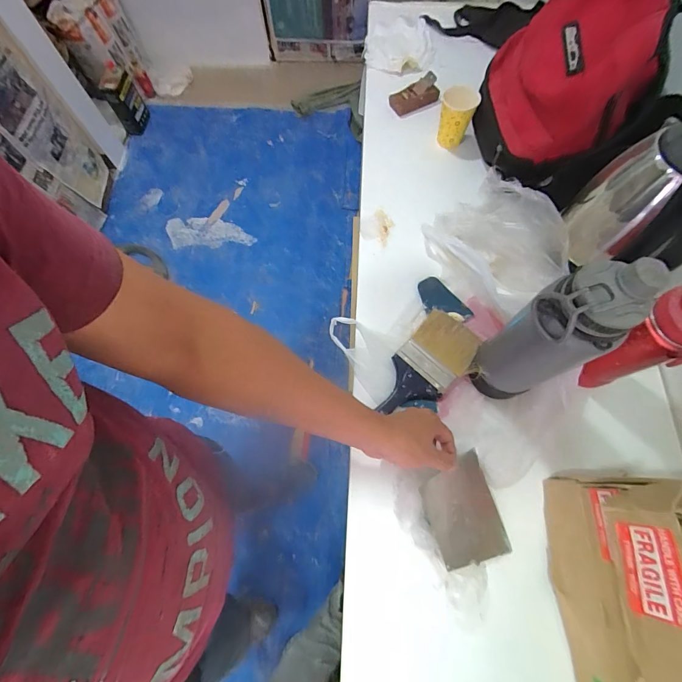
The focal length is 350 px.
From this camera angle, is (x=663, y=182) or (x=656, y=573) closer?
(x=656, y=573)

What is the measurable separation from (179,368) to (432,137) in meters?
0.71

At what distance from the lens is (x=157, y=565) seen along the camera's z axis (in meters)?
0.25

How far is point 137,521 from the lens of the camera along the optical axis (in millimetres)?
241

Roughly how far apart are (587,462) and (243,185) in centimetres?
166.3

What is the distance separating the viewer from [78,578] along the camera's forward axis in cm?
20.5

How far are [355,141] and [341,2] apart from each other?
0.59 m

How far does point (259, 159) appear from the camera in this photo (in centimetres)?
168.4

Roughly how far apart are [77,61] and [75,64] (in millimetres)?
12

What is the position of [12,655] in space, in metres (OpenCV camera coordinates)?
(-0.162, 0.155, 0.173)

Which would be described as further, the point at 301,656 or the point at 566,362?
the point at 301,656

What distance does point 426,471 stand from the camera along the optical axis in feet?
1.59

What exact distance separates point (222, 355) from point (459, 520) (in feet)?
1.25

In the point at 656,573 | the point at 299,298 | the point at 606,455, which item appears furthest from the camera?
the point at 299,298

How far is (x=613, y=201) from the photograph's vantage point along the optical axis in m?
0.53

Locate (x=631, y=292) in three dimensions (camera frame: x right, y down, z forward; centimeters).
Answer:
(25.6, -4.3, 31.0)

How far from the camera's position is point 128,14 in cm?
173.3

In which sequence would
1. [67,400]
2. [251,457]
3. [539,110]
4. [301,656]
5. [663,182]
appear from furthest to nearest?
[251,457], [301,656], [539,110], [663,182], [67,400]

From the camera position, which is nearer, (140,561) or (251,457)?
(140,561)

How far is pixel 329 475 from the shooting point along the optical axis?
1.21 m

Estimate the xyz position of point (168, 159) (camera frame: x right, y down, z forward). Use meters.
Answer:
(-0.829, -0.873, 1.695)

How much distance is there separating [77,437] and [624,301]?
1.393 ft

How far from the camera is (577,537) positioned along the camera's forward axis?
0.45m
